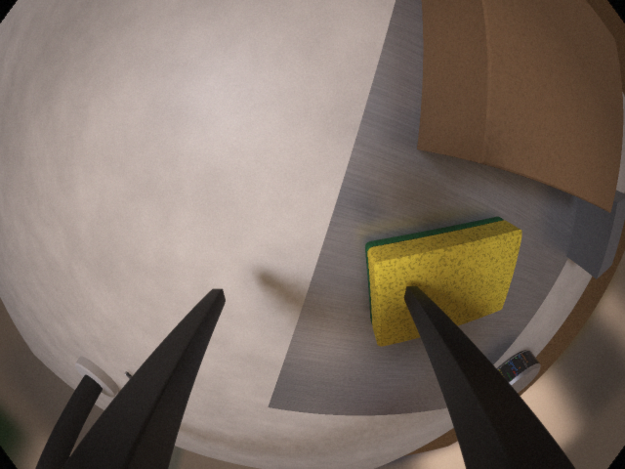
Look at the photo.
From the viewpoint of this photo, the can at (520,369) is 0.172 metres away.
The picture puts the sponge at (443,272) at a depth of 0.107 metres.
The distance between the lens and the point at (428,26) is 0.073 metres.
